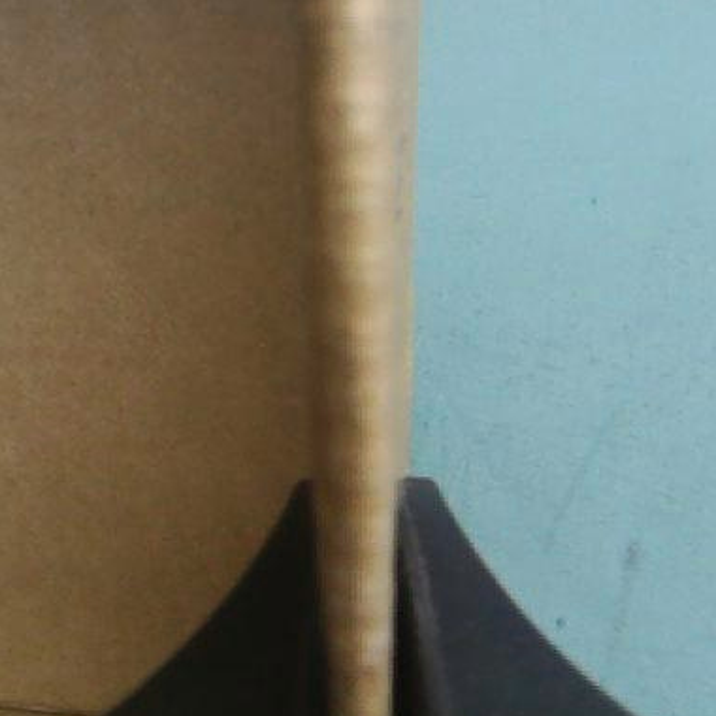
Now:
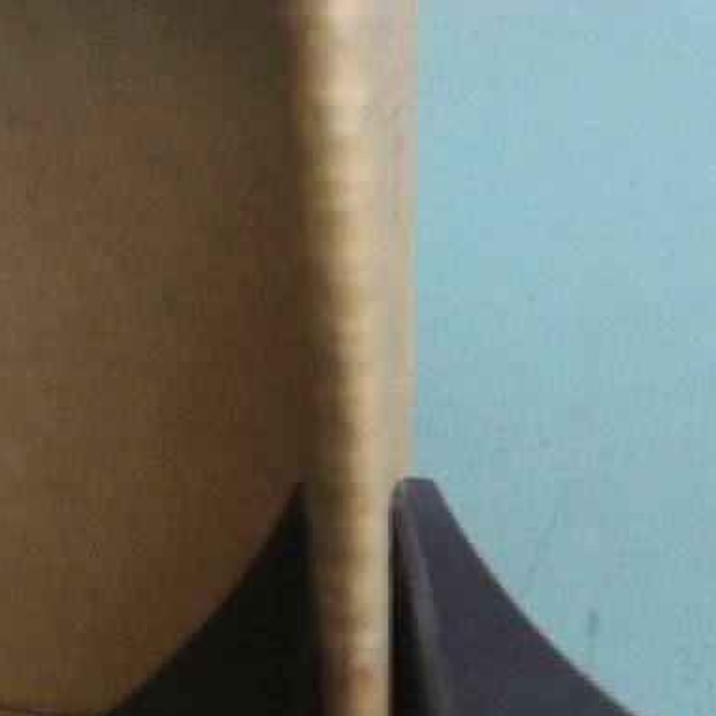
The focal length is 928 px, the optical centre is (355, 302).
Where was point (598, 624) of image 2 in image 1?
[638, 558]
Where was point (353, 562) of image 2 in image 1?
moved
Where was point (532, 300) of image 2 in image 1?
[593, 200]
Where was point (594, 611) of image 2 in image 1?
[635, 544]
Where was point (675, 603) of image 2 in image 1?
out of view
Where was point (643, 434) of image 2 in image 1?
[709, 354]
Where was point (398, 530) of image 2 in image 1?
on the gripper
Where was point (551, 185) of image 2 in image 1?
[626, 68]
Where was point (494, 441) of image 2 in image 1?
[537, 355]
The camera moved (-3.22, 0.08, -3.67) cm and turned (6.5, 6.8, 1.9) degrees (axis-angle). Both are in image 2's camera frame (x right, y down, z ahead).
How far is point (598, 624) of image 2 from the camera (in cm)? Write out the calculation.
In image 1: (638, 558)
Lens distortion: small
Without the rotation = (638, 558) rotated by (-6.5, -6.8, -1.9) degrees = (540, 658)
Parallax in x = 540 - 598 = -58 px
Pixels from centre = 540 - 355 = 185 px
Depth = (focal length × move right - pixels from centre × move ahead) / parallax = (928 × (-3.22) - 185 × (-3.67)) / (-58) = (-2988.16 - (-678.95)) / (-58) = -2309.21 / (-58) = 39.8 cm
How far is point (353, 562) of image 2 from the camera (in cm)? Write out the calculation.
In image 1: it moved, so can't triangulate
Depth ≈ 9.2 cm
